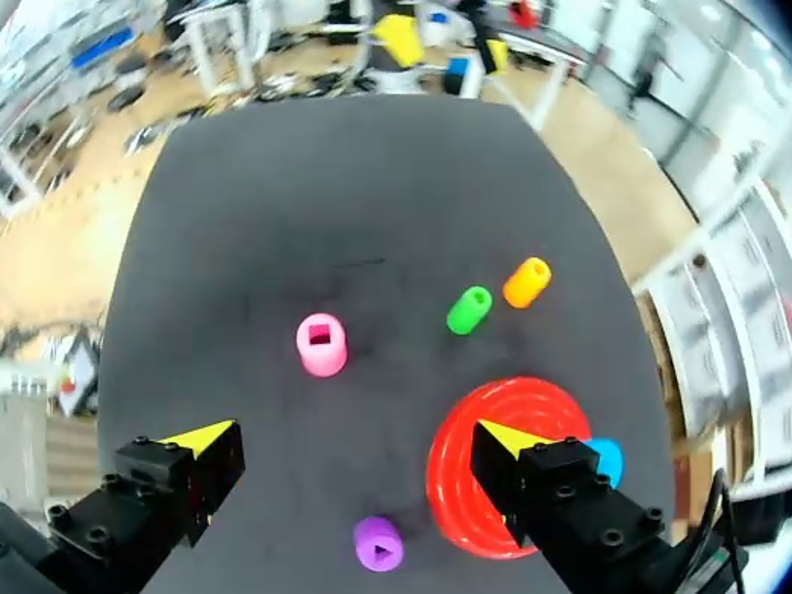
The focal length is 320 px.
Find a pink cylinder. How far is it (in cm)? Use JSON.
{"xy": [320, 338], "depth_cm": 26.3}
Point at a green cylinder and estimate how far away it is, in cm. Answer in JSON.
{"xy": [471, 308], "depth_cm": 26.1}
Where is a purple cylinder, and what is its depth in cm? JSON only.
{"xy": [377, 540], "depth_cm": 18.1}
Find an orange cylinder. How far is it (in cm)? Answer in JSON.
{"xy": [532, 275], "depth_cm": 27.7}
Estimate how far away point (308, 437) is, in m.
0.258
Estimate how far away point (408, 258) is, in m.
0.331
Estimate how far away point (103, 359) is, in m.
0.271
